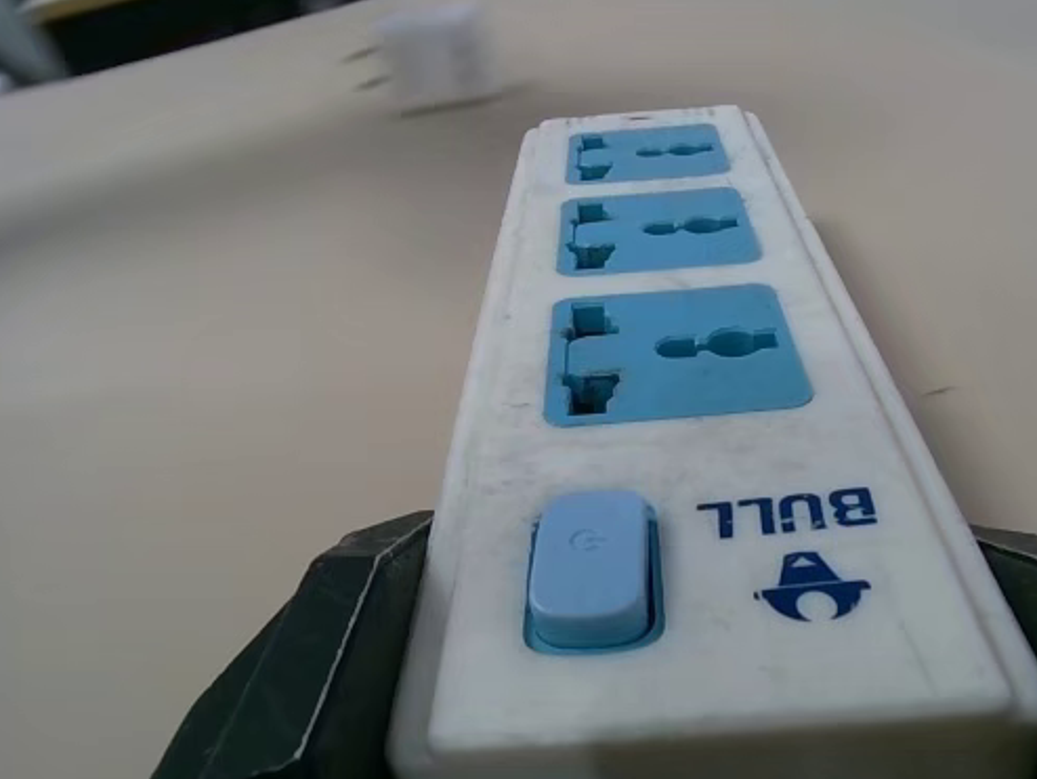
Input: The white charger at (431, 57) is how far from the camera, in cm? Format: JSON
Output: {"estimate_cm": 34}
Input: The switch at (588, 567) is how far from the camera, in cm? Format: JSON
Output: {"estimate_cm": 7}
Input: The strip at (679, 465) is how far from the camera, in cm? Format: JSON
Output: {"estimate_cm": 9}
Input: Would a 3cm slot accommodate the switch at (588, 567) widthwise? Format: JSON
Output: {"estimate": true}
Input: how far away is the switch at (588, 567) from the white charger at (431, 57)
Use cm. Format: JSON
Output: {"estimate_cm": 32}
